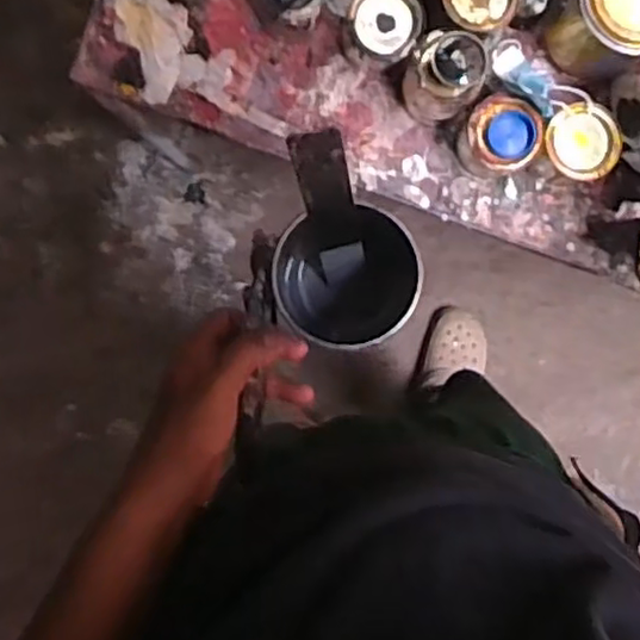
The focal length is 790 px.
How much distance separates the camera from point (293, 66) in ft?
2.639

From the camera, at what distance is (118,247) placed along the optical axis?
5.007 ft

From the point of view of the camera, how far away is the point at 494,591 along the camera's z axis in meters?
0.397

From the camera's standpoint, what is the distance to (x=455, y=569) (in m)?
0.402

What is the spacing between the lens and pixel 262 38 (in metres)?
0.799

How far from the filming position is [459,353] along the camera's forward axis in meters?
1.455

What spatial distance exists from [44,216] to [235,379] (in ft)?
4.043

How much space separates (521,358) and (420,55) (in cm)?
93.8

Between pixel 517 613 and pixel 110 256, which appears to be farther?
pixel 110 256

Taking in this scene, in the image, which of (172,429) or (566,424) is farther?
(566,424)

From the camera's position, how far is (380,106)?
801 millimetres

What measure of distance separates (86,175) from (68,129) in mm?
94

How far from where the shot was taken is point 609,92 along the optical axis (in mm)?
811

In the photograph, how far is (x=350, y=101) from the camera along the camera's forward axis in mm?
803

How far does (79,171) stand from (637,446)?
47.05 inches

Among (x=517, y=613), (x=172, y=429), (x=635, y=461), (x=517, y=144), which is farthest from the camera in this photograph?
(x=635, y=461)

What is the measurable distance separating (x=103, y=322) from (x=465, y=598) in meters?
1.299

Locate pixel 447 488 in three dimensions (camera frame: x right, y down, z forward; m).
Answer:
(0.070, 0.092, 0.435)

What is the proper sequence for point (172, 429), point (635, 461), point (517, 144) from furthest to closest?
point (635, 461), point (517, 144), point (172, 429)

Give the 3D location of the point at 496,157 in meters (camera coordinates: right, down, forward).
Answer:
(0.170, -0.156, 0.750)

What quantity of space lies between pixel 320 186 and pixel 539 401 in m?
1.269

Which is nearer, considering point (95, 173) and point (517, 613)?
point (517, 613)

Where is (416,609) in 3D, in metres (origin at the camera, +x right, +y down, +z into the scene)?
(0.047, 0.140, 0.387)
